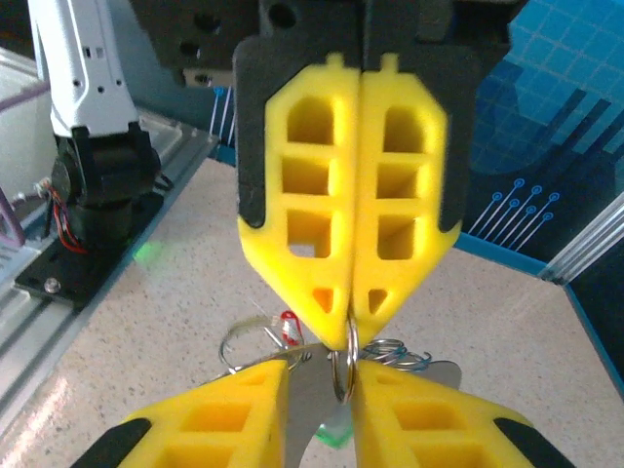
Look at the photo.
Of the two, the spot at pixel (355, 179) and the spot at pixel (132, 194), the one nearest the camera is the spot at pixel (355, 179).
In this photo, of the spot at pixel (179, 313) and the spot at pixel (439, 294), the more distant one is the spot at pixel (439, 294).
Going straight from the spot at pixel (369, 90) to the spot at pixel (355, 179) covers 0.7 in.
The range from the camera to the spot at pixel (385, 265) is 3.4 in.
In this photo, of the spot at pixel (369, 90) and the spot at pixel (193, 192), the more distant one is the spot at pixel (193, 192).
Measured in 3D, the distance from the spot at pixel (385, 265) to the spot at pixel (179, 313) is 14.6 in.
